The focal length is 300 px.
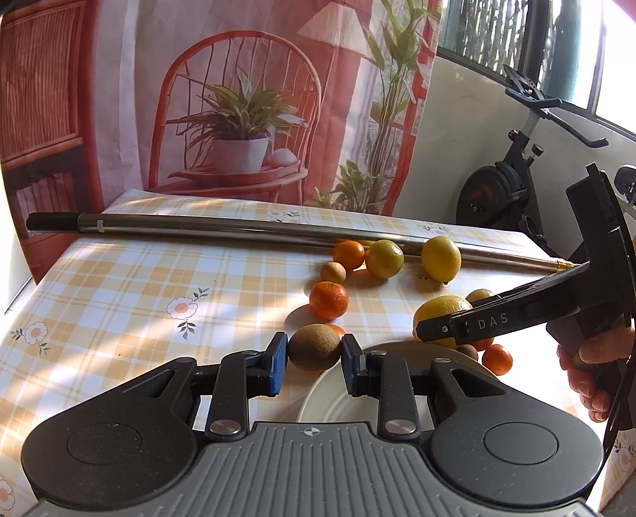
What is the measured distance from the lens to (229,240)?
375 millimetres

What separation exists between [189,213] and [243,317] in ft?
0.763

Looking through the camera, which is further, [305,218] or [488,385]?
[305,218]

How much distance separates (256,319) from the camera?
27.6 centimetres

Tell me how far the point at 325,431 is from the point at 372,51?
35.12 inches

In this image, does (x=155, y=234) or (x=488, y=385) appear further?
(x=155, y=234)

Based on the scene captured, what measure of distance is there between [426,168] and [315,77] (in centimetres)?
97.8

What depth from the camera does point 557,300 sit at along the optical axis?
13.0 cm

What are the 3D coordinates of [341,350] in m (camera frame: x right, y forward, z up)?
(0.014, 0.139, -0.039)

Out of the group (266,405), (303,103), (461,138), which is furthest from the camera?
(461,138)

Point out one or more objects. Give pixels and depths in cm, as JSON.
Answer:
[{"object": "cream plate", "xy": [341, 402], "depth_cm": 20.5}, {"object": "brown kiwi", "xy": [313, 347], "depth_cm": 13.9}]

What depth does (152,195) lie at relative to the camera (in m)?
0.480

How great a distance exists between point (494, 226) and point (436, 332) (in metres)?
1.212

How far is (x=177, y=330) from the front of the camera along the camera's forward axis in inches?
9.66

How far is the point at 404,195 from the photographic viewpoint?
1.480 m

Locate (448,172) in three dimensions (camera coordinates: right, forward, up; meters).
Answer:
(0.728, 1.415, 0.524)

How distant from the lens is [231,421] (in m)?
0.063

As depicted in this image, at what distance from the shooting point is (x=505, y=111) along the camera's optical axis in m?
1.199
